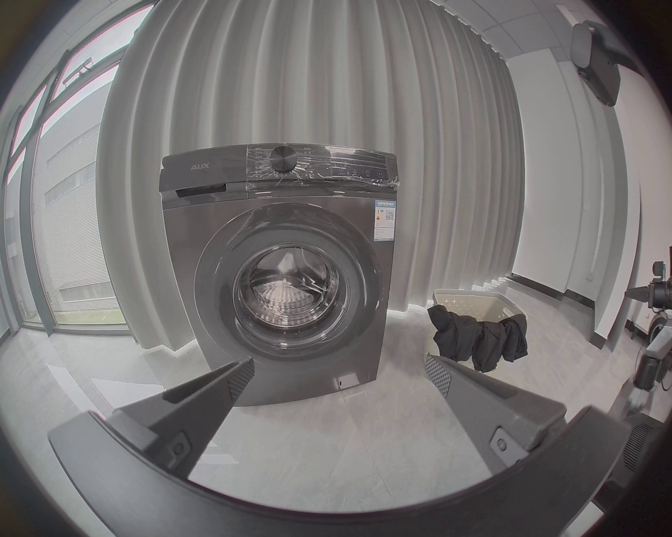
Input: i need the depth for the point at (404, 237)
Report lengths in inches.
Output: About 41.3 inches from the camera.
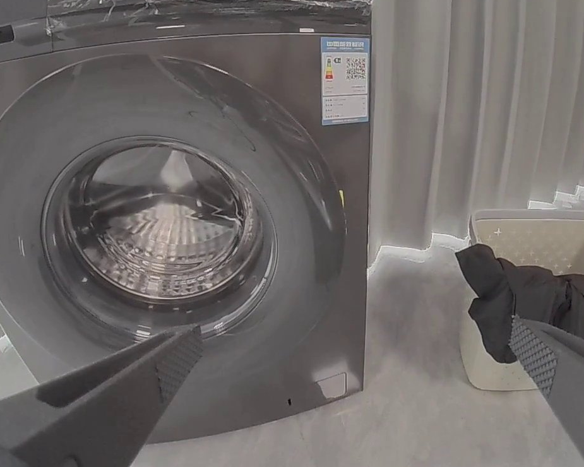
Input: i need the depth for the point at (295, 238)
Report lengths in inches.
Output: About 16.9 inches from the camera.
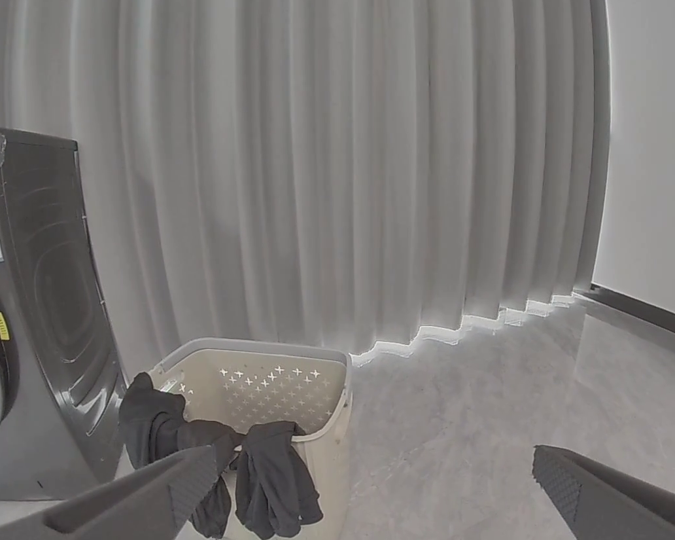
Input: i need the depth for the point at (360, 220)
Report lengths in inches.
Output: About 44.0 inches from the camera.
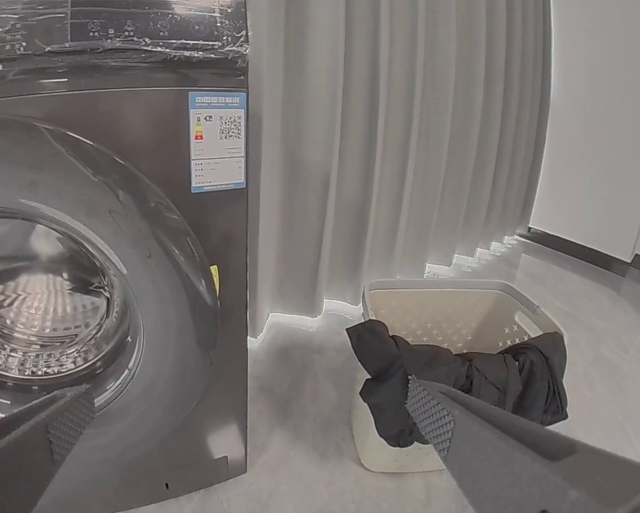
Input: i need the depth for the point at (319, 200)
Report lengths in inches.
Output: About 39.4 inches from the camera.
